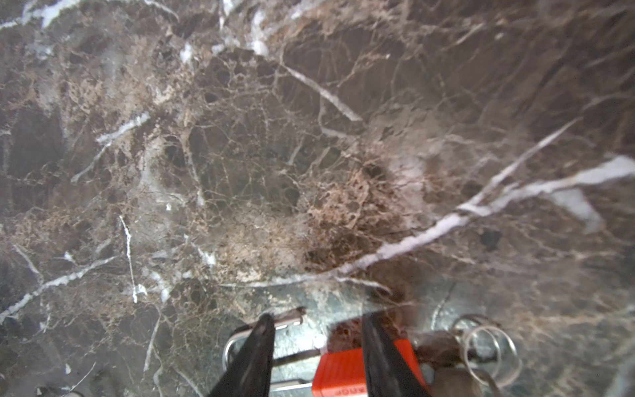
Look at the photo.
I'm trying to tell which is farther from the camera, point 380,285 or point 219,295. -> Point 219,295.
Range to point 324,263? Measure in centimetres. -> 11.2 centimeters.
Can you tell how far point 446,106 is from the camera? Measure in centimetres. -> 9.2 centimeters.
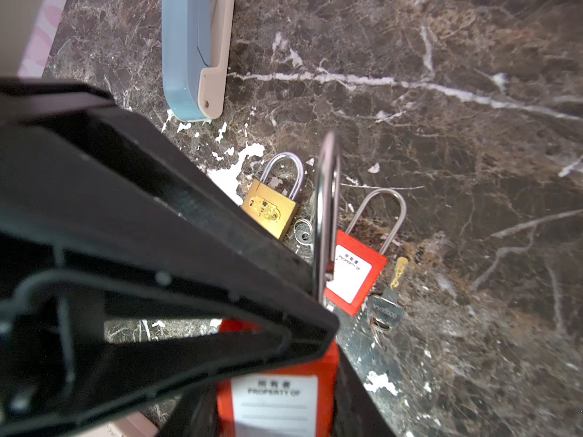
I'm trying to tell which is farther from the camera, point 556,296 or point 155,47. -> Point 155,47.
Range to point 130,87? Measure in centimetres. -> 31.5 centimeters.
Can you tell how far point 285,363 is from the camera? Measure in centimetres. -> 6.7 centimeters.
